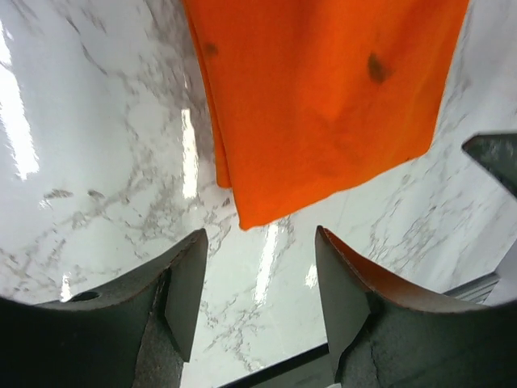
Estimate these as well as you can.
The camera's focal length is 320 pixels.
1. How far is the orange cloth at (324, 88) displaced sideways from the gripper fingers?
4.0 centimetres right
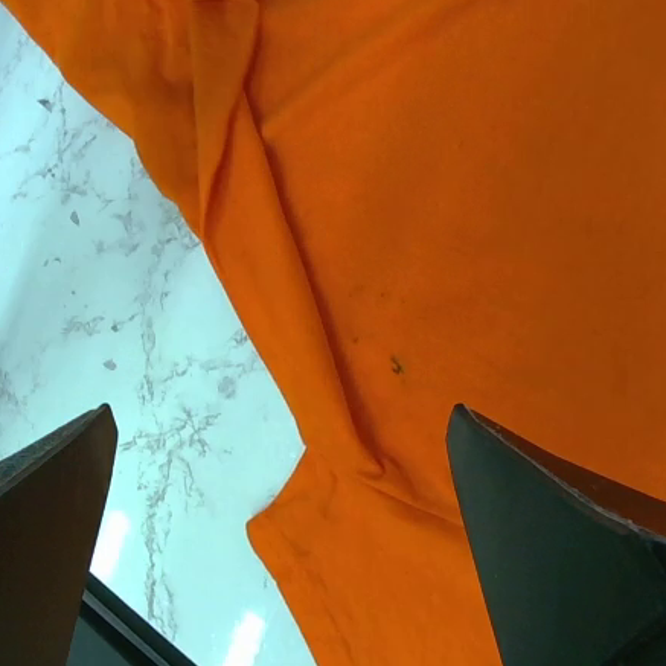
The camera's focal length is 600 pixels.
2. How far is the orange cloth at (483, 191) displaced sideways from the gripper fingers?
9.6 centimetres right
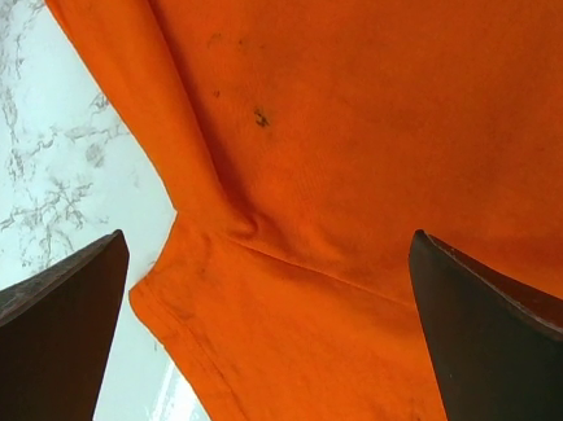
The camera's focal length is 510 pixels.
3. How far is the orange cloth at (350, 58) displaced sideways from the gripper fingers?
3.7 centimetres right
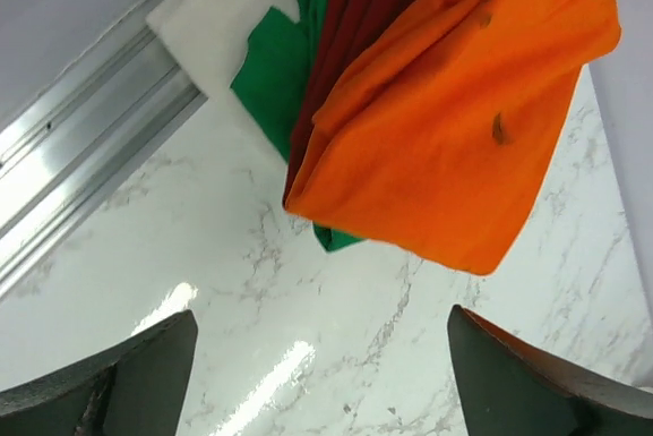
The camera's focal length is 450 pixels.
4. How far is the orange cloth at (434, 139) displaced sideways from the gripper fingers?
6.4 centimetres right
